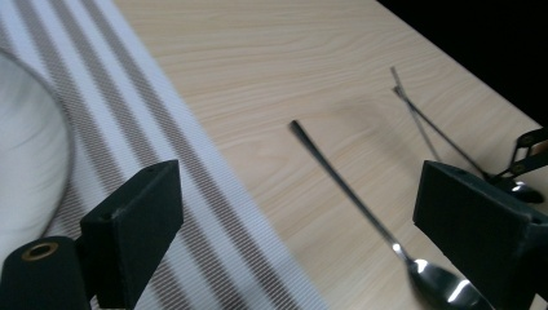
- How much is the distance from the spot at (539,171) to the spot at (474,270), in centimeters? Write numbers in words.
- Thirty-eight centimetres.
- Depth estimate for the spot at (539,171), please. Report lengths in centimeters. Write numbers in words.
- Thirty-four centimetres.
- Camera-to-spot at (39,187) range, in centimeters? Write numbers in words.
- Thirteen centimetres.
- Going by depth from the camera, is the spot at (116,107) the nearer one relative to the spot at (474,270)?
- Nope.
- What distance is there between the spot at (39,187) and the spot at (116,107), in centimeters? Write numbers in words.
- Eight centimetres.
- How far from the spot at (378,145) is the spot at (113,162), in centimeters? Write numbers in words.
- Twenty-two centimetres.
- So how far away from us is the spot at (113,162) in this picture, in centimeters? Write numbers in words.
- Sixteen centimetres.
